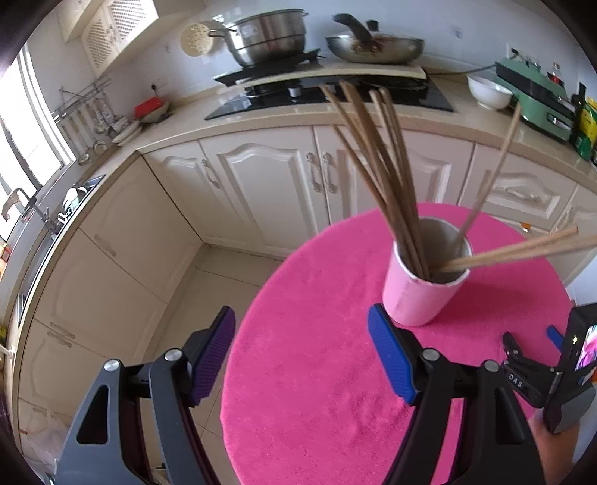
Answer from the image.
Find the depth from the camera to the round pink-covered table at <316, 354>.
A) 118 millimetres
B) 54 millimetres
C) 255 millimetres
C
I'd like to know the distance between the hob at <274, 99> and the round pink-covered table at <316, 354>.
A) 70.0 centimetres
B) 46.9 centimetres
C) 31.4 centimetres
A
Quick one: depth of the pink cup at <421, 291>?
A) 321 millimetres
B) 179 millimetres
B
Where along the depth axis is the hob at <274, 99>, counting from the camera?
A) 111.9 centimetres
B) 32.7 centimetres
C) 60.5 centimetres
C
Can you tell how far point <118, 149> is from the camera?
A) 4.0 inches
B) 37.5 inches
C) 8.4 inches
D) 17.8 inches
B
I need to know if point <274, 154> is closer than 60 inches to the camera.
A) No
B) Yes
B
